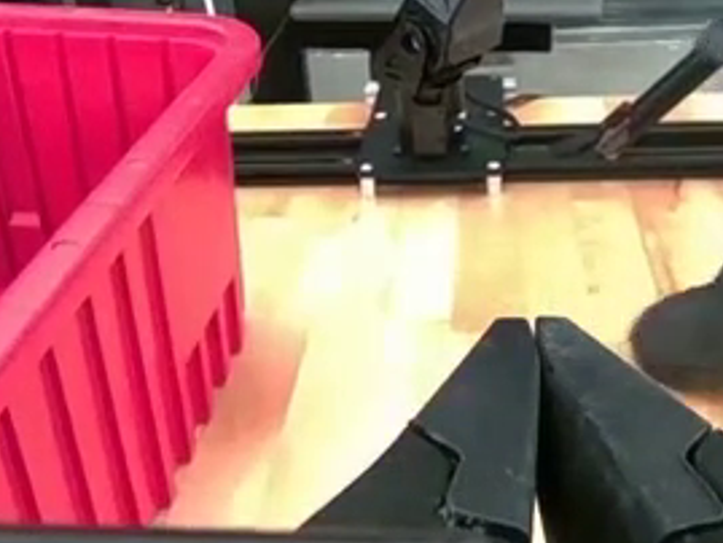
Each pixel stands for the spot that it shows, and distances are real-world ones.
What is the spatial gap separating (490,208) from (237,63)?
31.0 cm

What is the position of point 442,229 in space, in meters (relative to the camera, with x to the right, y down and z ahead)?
(0.065, -0.034, 0.692)

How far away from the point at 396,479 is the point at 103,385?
1.068ft

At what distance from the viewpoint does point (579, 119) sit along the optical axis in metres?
0.82

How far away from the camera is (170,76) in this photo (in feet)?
1.74

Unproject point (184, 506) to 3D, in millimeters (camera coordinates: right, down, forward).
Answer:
(-93, 124, 480)

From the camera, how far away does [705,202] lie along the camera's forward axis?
69.2 cm

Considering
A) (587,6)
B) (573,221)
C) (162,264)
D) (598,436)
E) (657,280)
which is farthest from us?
(587,6)

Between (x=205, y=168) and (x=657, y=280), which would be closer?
(x=205, y=168)

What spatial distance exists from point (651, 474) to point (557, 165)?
2.284ft

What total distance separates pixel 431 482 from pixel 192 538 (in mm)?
31

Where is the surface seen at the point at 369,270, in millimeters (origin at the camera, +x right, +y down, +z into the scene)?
(7, -2, 653)

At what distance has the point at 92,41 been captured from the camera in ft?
1.73

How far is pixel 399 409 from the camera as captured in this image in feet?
1.72

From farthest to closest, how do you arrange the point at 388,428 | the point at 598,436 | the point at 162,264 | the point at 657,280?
the point at 657,280
the point at 388,428
the point at 162,264
the point at 598,436

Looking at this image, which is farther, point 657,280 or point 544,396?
point 657,280

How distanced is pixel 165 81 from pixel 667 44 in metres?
2.99

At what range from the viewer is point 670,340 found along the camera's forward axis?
0.51 m

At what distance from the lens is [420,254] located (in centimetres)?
66.5

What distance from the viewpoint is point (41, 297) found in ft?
0.95

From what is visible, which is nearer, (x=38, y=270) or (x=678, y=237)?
(x=38, y=270)

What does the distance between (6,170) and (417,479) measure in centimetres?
57.9

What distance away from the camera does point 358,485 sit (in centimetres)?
6.6
